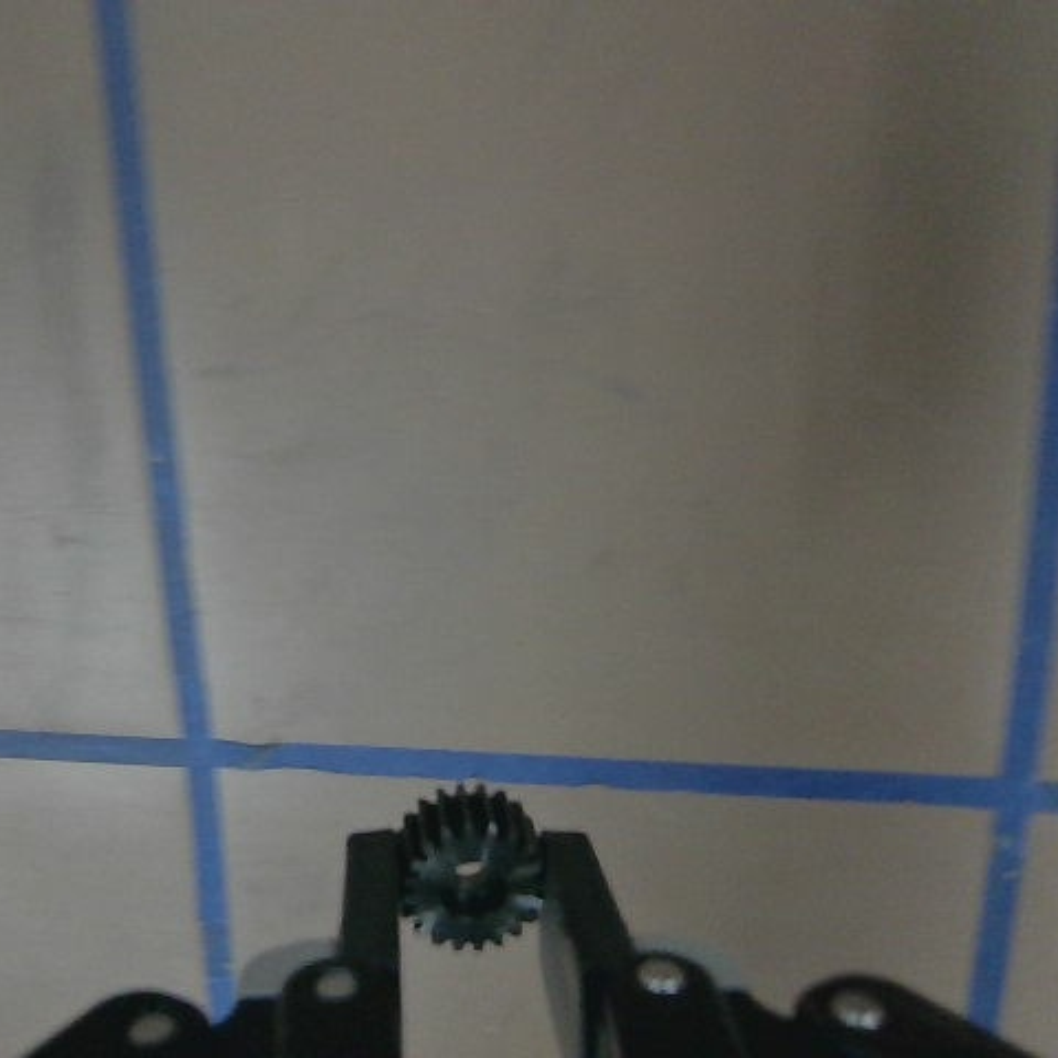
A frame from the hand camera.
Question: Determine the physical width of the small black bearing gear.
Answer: Looks like 1.9 cm.

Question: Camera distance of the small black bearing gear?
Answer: About 14.4 cm from the camera.

